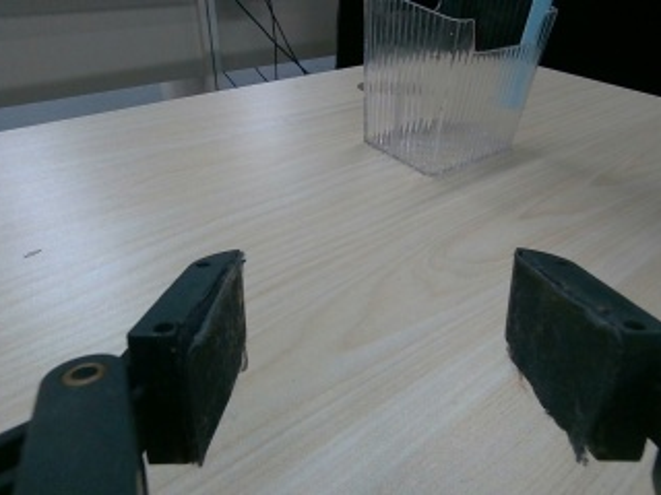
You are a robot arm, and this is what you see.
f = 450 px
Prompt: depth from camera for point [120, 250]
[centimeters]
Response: ~24.9cm.

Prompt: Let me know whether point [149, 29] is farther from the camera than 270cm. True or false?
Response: False.

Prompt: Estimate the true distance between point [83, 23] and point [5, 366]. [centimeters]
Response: ~148.1cm.

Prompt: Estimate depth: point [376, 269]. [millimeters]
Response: ~240mm.

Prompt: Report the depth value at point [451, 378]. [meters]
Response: ~0.183m.

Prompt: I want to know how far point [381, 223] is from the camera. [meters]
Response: ~0.276m.

